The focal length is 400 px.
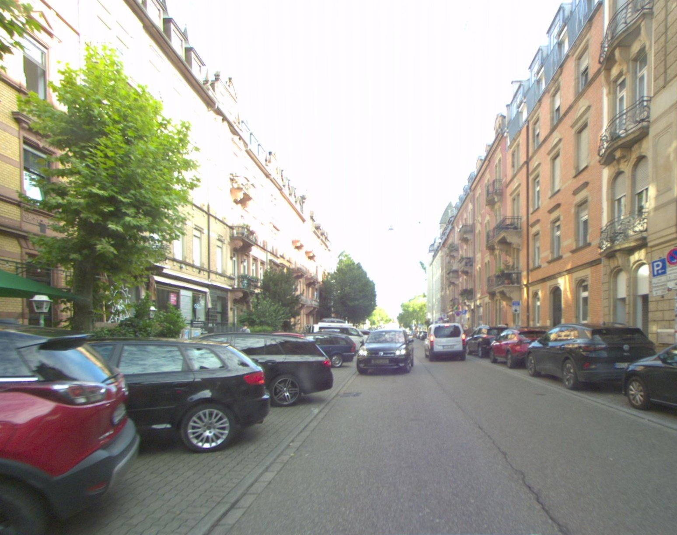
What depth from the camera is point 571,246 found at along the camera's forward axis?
57.0 ft

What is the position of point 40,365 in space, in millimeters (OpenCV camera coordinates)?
(-1955, 687, 2938)

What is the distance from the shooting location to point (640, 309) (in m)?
12.2

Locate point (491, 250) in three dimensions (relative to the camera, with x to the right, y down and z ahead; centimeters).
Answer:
(1236, -137, 3094)

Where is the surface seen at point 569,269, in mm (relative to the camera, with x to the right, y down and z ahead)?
(10840, 10, 17403)

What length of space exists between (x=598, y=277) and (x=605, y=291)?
0.82m

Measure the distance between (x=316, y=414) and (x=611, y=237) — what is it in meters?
12.9

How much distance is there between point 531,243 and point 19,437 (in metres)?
24.5

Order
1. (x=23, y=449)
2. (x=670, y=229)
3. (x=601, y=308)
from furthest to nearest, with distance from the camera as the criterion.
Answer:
(x=601, y=308)
(x=670, y=229)
(x=23, y=449)

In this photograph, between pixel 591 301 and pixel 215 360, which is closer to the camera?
pixel 215 360

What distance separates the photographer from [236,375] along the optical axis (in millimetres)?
5187

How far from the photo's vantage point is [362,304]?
5844 cm

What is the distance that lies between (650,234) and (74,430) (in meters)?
14.4

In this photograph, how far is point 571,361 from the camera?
26.7 feet

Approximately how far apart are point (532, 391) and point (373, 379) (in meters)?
5.63

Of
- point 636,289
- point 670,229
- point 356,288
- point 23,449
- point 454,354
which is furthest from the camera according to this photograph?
point 356,288

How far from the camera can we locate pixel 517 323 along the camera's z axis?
25.2 m

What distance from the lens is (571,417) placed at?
6.33 m

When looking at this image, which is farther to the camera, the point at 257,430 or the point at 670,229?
the point at 670,229

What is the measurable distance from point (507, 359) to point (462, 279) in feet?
114

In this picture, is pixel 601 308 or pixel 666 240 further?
pixel 601 308

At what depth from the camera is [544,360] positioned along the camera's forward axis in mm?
10139

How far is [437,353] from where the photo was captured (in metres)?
18.0
